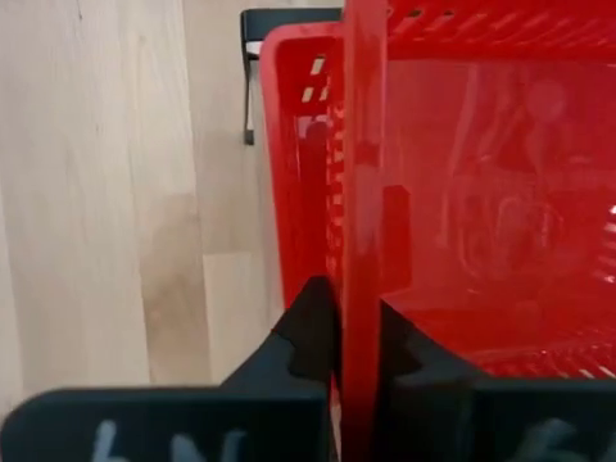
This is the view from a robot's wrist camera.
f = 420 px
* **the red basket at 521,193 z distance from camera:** 20.1 cm
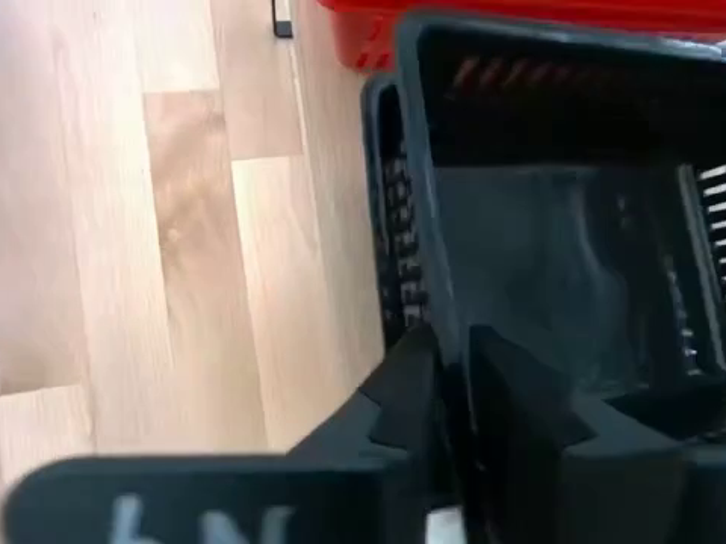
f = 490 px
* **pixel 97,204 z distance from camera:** 30.7 cm
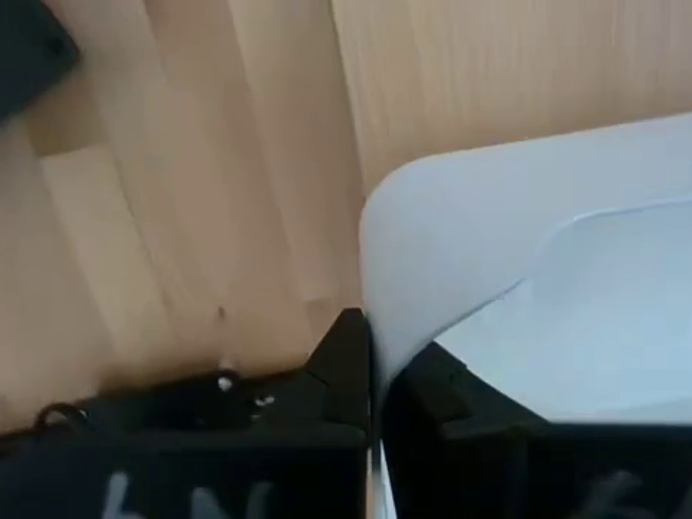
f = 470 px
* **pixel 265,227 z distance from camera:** 31.3 cm
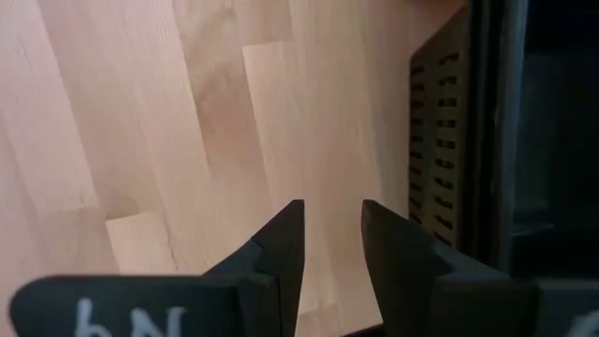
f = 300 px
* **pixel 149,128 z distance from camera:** 25.1 cm
